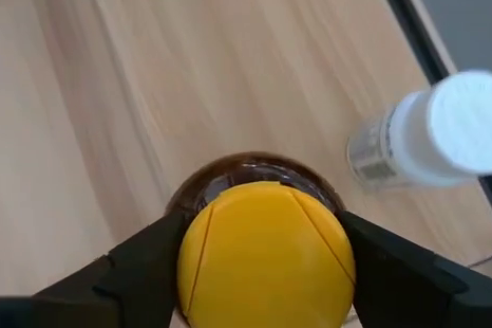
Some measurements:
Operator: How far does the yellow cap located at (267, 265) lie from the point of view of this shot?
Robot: ~8.1 centimetres
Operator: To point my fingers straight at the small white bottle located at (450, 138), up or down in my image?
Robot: Up
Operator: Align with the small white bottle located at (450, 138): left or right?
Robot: Right
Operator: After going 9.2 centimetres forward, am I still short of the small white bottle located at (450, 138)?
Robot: No
